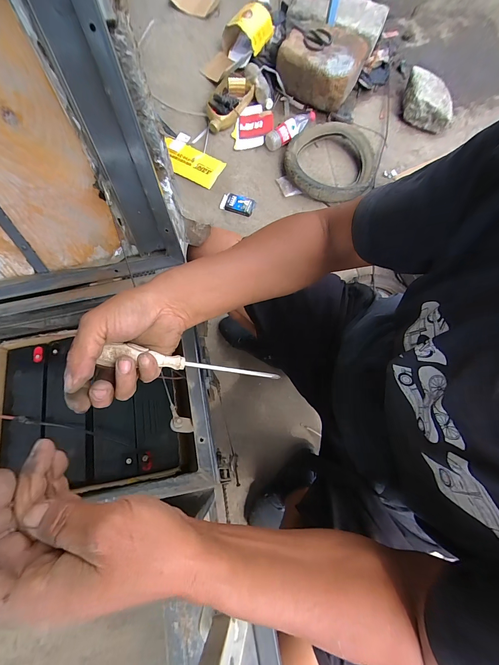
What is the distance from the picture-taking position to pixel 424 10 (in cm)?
107.6

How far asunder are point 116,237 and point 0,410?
0.39 meters

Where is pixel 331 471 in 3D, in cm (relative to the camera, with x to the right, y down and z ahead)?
(15.0, 25.6, 51.6)

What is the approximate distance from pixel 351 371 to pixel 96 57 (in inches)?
18.76

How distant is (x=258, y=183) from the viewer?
114.3 centimetres

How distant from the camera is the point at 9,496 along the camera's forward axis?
0.19m

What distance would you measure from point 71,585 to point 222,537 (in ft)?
0.33

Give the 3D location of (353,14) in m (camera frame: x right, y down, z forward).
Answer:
(0.375, -1.145, 1.012)

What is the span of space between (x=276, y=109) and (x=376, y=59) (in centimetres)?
41.3

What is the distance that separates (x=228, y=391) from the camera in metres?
0.91

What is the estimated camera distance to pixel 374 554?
10.78 inches

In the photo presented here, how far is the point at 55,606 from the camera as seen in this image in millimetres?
148

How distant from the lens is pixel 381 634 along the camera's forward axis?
0.23 metres

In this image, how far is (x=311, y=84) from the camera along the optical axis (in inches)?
40.58

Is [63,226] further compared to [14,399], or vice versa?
[14,399]

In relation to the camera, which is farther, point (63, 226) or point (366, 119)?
point (366, 119)

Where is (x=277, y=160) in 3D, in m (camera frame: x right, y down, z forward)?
(0.115, -0.704, 1.152)

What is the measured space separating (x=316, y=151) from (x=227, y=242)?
2.781 feet

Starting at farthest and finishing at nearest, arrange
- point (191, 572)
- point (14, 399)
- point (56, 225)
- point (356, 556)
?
point (14, 399) → point (56, 225) → point (356, 556) → point (191, 572)

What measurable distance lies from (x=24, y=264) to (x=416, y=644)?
0.62m

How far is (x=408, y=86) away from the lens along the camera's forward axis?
106.4 cm

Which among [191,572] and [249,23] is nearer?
[191,572]

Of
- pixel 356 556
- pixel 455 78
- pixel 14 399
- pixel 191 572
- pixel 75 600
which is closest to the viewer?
pixel 75 600
